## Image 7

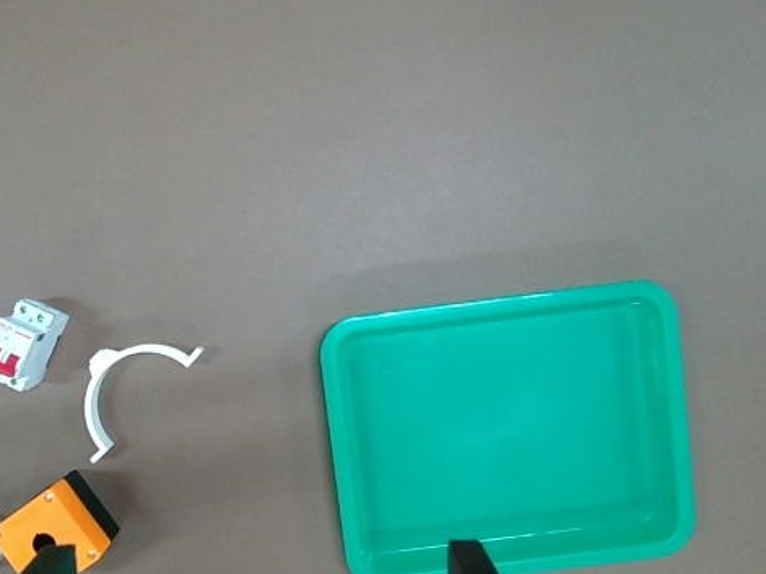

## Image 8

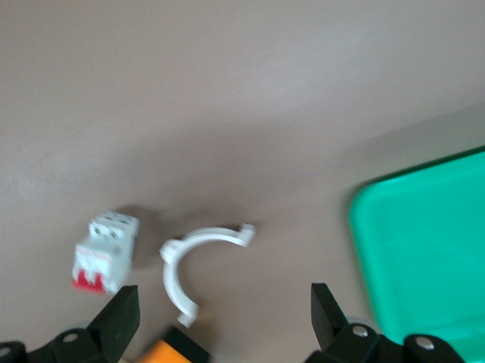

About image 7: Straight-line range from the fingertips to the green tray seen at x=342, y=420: 43.3cm.
